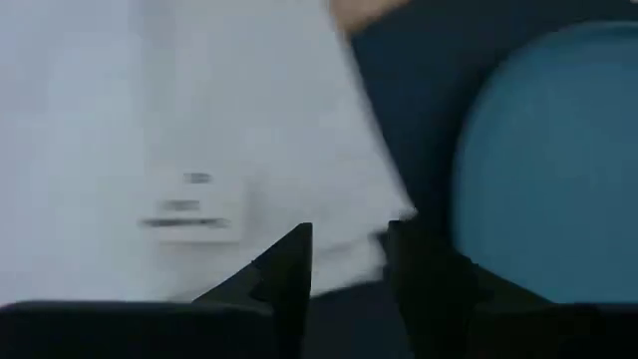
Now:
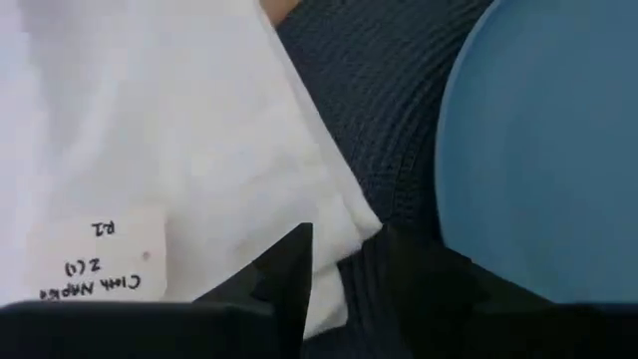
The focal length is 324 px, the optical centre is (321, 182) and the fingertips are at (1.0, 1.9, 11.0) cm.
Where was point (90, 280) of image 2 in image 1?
[186, 216]
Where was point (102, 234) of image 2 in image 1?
[196, 182]
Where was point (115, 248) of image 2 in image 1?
[206, 195]
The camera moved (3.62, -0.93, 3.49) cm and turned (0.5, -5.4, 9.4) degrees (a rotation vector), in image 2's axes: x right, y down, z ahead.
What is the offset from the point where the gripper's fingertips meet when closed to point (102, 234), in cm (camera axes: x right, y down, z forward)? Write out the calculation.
Same point in image 1: (196, 182)
Lens distortion: small
With the camera's turn undone = (196, 182) rotated by (-0.5, 5.4, -9.4) degrees = (232, 202)
Disparity in x = 232 - 102 = 130 px
Pixels from centre = 232 - 321 = -89 px
Depth = (focal length * move right - pixels from centre * move ahead) / disparity = (324 * 3.62 - (-89) * 3.49) / 130 = (1172.88 - (-310.61)) / 130 = 1483.49 / 130 = 11.4 cm
Right of the camera = (x - centre x) * depth / focal length = (102 - 321) * 11.4 / 324 = -7.7 cm
Down from the camera = (y - centre y) * depth / focal length = (234 - 182) * 11.4 / 324 = 1.8 cm
From the fingertips = (right, down, depth) - fingertips = (-7.7, 1.8, 11.4) - (1.0, 1.9, 11.0) = (-8.7, -0.1, 0.4) cm
Is that point where the fingertips would close? no
